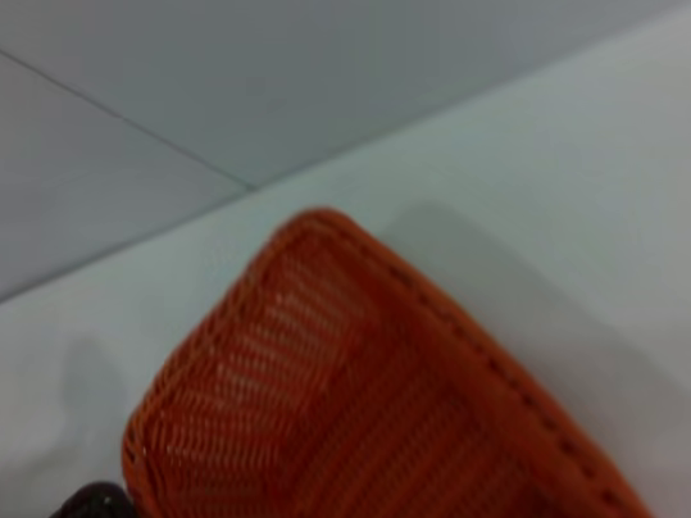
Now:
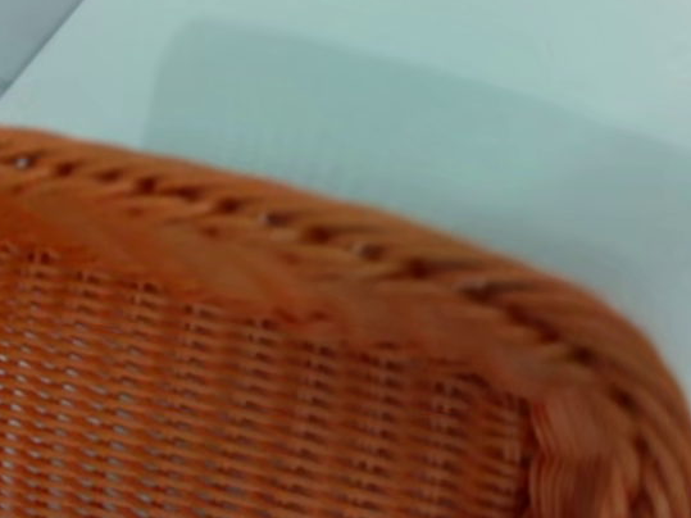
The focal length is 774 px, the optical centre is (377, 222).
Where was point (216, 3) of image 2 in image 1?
[444, 188]
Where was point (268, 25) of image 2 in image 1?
[482, 217]
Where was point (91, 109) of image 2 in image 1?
hidden
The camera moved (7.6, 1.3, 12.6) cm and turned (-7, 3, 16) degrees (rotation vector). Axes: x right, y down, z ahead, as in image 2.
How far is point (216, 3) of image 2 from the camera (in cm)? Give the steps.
Match in image 1: (444, 188)
Lens distortion: small
With the camera's turn undone = (444, 188) rotated by (7, -3, -16) degrees = (379, 82)
Parallax in x = 379 - 216 = 163 px
Pixels from centre = 379 - 377 = 2 px
Depth = (focal length · move right - pixels from centre · move ahead) / parallax = (774 · 7.6 - 2 · 12.6) / 163 = (5882.4 - 25.2) / 163 = 5857.2 / 163 = 35.9 cm
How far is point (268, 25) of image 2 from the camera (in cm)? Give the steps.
Match in image 1: (482, 217)
Lens distortion: small
With the camera's turn undone = (482, 217) rotated by (7, -3, -16) degrees = (424, 100)
Parallax in x = 424 - 268 = 156 px
Pixels from centre = 424 - 377 = 47 px
Depth = (focal length · move right - pixels from centre · move ahead) / parallax = (774 · 7.6 - 47 · 12.6) / 156 = (5882.4 - 592.2) / 156 = 5290.2 / 156 = 33.9 cm
